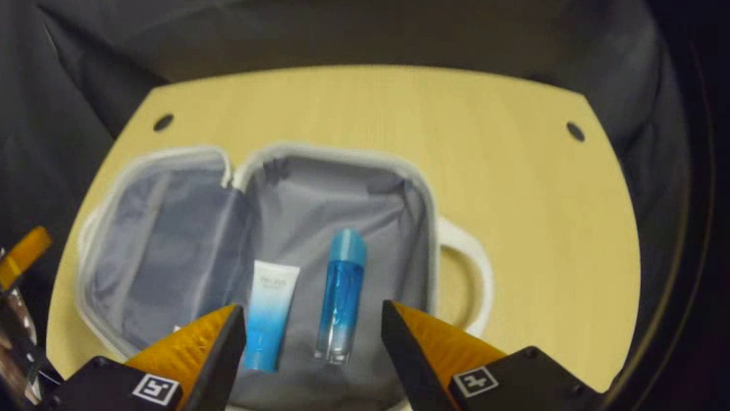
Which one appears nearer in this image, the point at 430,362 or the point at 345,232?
the point at 430,362

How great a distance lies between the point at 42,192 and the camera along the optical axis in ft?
1.572

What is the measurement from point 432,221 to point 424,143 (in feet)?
0.625

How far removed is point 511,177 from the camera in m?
0.443

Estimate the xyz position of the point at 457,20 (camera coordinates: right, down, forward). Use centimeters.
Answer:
(19.8, -39.5, 50.7)

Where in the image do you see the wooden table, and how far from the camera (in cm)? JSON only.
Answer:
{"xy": [527, 212], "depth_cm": 41.1}

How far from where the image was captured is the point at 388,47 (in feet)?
1.905

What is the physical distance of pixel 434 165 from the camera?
0.451m

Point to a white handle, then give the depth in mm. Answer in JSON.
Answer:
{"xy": [472, 276], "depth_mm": 363}

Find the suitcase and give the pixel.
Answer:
(174, 251)

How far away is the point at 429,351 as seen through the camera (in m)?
0.105

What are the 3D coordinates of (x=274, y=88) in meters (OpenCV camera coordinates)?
(-0.159, -0.246, 0.542)

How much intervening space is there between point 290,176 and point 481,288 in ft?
0.908

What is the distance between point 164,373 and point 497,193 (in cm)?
43.9

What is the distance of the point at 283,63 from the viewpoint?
0.573 m

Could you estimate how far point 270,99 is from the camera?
1.711ft

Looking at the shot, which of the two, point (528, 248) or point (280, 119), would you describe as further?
point (280, 119)

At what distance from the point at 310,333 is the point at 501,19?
0.669 m

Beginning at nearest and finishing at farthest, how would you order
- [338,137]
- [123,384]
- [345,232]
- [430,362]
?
1. [123,384]
2. [430,362]
3. [345,232]
4. [338,137]

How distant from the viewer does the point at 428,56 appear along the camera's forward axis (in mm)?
598

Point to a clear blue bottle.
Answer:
(340, 295)
